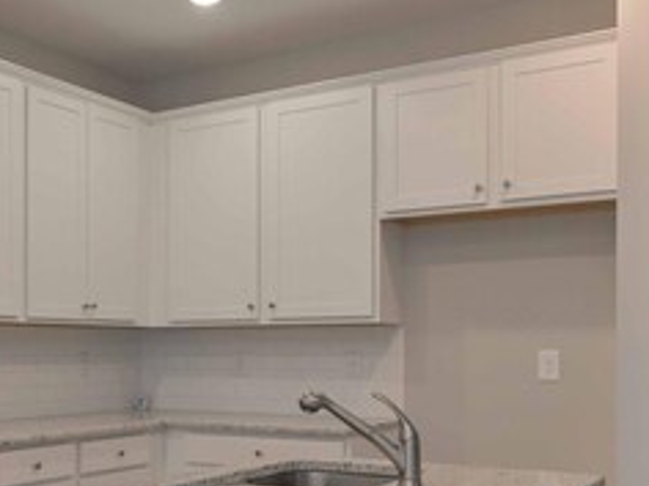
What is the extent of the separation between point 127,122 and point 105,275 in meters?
0.77

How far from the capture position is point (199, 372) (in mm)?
4878

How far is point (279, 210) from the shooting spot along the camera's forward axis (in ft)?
14.5

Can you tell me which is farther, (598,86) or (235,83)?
(235,83)

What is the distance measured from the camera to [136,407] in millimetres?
4940

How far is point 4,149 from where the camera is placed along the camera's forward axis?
12.6 feet

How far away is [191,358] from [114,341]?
409 mm

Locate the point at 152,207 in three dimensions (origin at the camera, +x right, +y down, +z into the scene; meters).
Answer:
(-0.84, -0.17, 4.69)

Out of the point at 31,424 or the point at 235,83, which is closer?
the point at 31,424

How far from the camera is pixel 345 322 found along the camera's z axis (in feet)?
14.1

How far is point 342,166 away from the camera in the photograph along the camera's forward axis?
431 cm

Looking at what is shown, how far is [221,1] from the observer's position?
410 cm

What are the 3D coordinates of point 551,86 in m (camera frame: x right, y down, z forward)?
(0.82, -0.58, 3.94)

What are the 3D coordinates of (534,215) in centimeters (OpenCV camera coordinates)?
(85, -10, 430)

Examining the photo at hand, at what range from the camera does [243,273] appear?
4.47 metres

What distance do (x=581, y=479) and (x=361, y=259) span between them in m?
1.97

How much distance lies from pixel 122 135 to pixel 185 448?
4.92 feet

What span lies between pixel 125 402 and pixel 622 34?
286 cm

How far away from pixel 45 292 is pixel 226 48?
1.53 meters

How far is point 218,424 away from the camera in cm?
414
